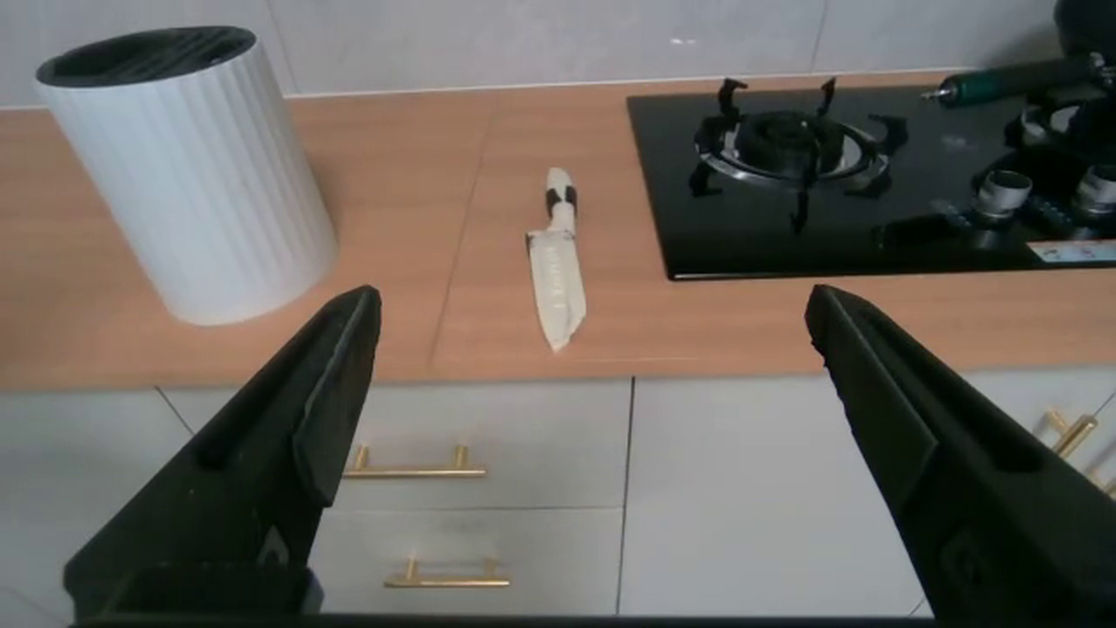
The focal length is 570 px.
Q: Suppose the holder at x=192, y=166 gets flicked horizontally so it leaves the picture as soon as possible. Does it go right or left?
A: left
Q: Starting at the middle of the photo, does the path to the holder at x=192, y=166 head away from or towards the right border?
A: away from
